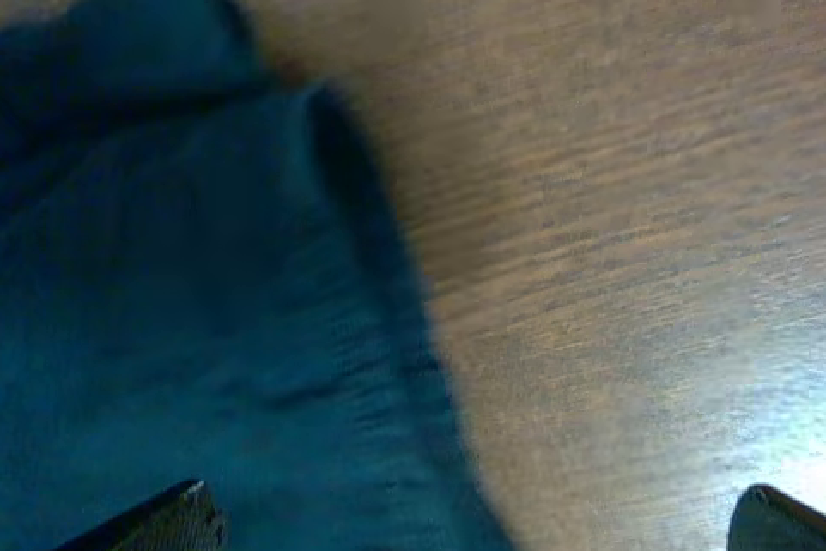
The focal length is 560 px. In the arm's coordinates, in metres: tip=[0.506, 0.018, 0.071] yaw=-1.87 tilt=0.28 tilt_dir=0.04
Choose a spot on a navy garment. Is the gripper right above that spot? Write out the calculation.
Navy garment: at (179, 335)
Where the gripper would land: (498, 385)
Offset right in the picture ~ -0.097 m
Offset up in the picture ~ 0.014 m
Picture right, in the arm's axes = (cos(yaw), sin(yaw)) = (cos(-1.87), sin(-1.87)) = (-0.295, -0.956)
Picture up, in the arm's axes = (-sin(yaw), cos(yaw)) = (0.956, -0.295)
Move = offset right * picture right + offset up * picture up = -0.097 * (-0.295, -0.956) + 0.014 * (0.956, -0.295) = (0.042, 0.089) m
New position = tip + move = (0.506, 0.018) + (0.042, 0.089) = (0.548, 0.107) m
Length of the move = sqrt(0.042**2 + 0.089**2) = 0.098 m
Lined up (within 0.02 m)? 0.098 >= 0.02, so no
